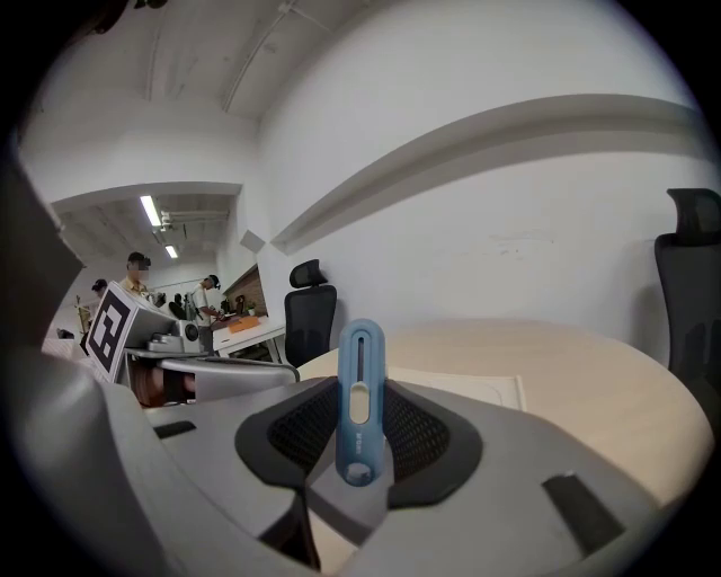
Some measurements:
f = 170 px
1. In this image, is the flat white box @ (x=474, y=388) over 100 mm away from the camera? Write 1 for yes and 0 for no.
1
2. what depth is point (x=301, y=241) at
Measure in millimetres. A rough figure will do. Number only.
1313
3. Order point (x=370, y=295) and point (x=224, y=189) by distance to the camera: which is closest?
point (x=370, y=295)
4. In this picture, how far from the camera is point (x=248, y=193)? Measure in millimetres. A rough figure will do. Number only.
1255
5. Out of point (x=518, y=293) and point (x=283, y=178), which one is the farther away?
point (x=283, y=178)
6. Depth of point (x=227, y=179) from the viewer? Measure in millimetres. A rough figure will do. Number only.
1147
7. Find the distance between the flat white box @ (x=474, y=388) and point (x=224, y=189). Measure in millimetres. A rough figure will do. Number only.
2113
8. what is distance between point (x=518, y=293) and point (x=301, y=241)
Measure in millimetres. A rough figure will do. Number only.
1408
